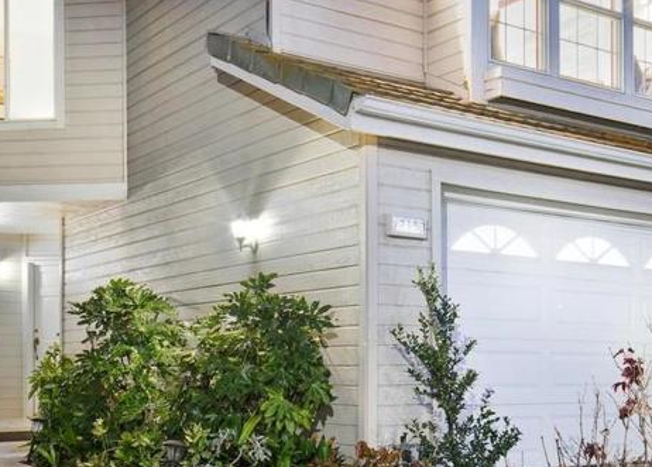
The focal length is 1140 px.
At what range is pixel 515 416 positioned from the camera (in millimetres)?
9957

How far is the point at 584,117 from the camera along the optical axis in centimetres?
1102

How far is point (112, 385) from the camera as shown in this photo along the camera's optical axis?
910 cm

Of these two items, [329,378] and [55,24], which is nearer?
[329,378]

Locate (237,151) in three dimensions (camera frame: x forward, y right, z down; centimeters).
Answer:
(1015, -79, -73)

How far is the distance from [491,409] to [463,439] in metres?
0.58

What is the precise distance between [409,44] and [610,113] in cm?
218

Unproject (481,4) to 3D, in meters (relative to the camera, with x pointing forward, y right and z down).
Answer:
(10.14, 1.40, -2.05)

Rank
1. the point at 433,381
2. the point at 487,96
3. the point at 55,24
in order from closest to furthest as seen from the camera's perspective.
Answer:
1. the point at 433,381
2. the point at 487,96
3. the point at 55,24

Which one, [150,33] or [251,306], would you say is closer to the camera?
[251,306]

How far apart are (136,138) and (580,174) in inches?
187

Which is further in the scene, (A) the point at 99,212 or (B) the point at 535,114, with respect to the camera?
(A) the point at 99,212

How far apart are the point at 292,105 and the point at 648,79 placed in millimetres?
4563

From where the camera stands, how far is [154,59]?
1171 centimetres

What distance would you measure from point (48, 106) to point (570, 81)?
5.65m

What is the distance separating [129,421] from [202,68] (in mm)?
3546

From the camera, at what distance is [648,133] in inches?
465

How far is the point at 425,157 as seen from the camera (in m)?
8.93

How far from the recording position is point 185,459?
8.25 m

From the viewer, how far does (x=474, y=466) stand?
842 centimetres

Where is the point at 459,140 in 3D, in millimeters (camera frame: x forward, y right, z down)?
(8888, 1035, -728)

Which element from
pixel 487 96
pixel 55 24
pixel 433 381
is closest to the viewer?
pixel 433 381

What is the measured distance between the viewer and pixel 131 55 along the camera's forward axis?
12.2 metres
